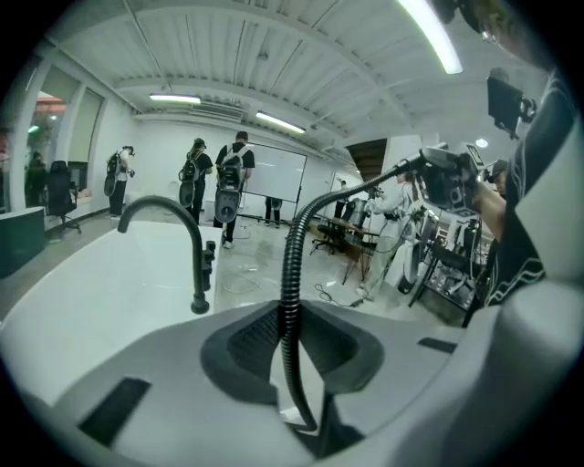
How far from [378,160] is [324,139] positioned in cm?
158.5

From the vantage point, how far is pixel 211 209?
293.9 centimetres

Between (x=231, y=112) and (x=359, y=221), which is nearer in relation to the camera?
(x=231, y=112)

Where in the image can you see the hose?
[289, 275]

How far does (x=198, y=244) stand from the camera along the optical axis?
0.27 meters

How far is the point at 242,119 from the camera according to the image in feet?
10.22

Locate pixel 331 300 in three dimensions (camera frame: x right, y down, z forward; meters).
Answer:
(0.435, 0.697, 1.320)

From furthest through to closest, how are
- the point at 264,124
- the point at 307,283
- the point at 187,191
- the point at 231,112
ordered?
the point at 264,124, the point at 231,112, the point at 187,191, the point at 307,283

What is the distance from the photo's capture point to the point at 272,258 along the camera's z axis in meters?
1.95

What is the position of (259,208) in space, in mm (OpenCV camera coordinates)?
(-914, -769, 4082)

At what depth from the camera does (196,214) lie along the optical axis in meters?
2.24

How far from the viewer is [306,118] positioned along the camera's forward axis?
2403 millimetres

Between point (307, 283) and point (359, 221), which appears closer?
point (307, 283)

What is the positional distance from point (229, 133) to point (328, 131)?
2597mm

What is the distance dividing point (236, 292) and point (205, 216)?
2.52m

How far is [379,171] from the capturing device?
3117 mm

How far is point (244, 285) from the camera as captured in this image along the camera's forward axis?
1.26 meters

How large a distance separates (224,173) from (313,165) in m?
3.51
